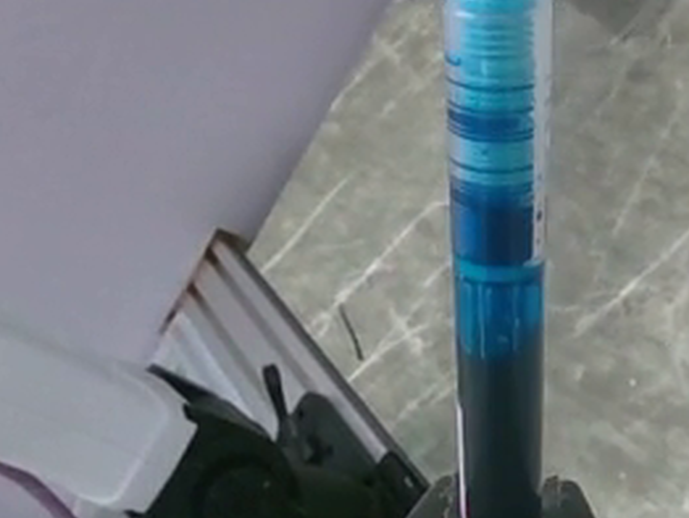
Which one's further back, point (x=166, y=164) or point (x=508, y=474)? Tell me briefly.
Point (x=166, y=164) is further.

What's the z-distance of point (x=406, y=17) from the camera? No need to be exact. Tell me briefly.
About 0.72 meters.

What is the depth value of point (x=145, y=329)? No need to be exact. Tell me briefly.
Estimated at 0.83 meters.

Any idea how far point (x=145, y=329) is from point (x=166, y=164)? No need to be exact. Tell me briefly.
Somewhere around 0.14 meters.

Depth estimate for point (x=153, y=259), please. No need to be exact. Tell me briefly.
Approximately 0.80 meters.

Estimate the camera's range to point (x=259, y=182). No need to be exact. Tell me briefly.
0.80 meters or so.

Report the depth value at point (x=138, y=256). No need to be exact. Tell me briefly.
The camera is 0.79 meters from point (x=138, y=256).

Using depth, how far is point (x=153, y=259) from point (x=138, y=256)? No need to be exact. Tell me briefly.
Straight line: 0.01 meters.

